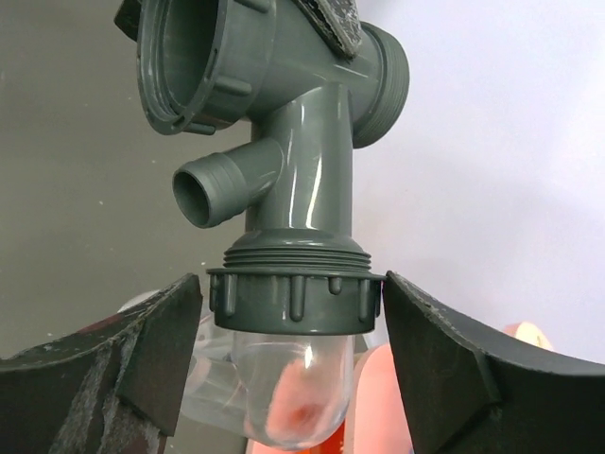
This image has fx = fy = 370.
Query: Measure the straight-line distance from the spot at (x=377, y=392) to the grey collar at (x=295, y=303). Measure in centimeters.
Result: 37.1 cm
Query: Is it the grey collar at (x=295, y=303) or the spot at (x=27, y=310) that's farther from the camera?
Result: The spot at (x=27, y=310)
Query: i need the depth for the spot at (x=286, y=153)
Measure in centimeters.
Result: 13.3 cm
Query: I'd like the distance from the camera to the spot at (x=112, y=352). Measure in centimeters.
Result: 7.7 cm
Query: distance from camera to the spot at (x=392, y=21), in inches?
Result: 25.9 in
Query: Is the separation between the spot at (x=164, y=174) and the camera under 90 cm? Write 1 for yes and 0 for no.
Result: 1
